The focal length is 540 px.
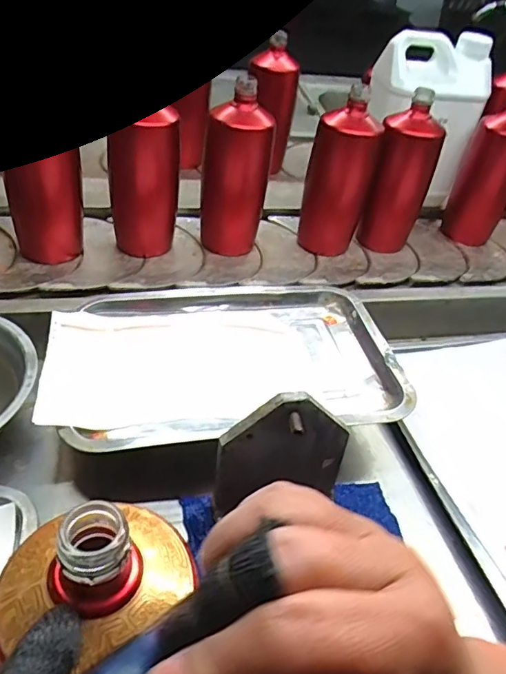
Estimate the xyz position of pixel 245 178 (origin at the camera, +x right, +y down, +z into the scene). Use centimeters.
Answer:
(-1.0, -19.6, 66.2)

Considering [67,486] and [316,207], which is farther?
[316,207]

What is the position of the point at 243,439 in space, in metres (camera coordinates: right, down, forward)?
(-0.007, 0.073, 0.381)

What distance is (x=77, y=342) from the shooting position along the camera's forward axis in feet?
1.63

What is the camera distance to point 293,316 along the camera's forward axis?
0.58 metres

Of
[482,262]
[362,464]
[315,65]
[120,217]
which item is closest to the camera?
[362,464]

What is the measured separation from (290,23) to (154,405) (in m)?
1.79

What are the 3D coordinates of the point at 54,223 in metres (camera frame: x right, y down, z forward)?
(-0.234, -0.134, 0.632)

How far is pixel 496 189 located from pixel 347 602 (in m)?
0.78

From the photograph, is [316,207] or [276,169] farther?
[276,169]

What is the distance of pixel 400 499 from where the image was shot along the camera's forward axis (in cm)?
49.5

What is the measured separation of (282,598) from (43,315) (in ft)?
1.44

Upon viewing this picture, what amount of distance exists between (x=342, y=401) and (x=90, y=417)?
0.721 ft

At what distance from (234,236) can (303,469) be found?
14.87 inches

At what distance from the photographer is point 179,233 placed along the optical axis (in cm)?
74.7

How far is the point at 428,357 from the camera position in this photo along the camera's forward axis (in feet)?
2.08

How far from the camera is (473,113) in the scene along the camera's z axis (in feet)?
2.58

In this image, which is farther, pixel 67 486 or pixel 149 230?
pixel 149 230

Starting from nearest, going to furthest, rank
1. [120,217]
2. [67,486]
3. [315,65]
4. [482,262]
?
[67,486]
[120,217]
[482,262]
[315,65]

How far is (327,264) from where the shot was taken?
28.63 inches

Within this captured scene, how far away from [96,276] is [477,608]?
504 millimetres

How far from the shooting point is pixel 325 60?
1.82 metres

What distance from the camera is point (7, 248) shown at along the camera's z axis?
66.8cm
